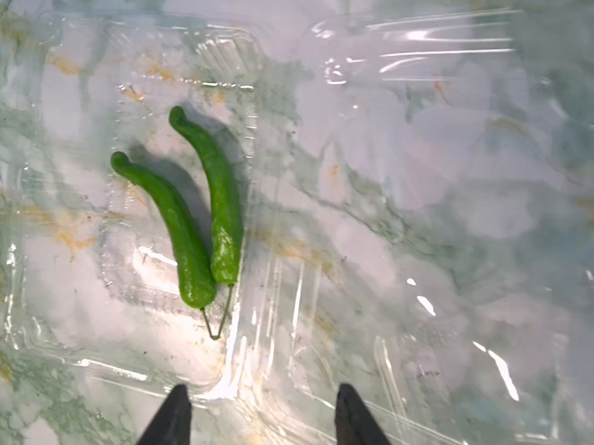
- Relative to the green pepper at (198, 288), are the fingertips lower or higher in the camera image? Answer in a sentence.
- The fingertips are lower in the camera image.
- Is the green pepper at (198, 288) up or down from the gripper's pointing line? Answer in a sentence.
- Move down.
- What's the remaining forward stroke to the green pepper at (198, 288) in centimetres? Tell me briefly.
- The green pepper at (198, 288): 10.5 cm.
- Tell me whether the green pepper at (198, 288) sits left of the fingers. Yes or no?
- yes
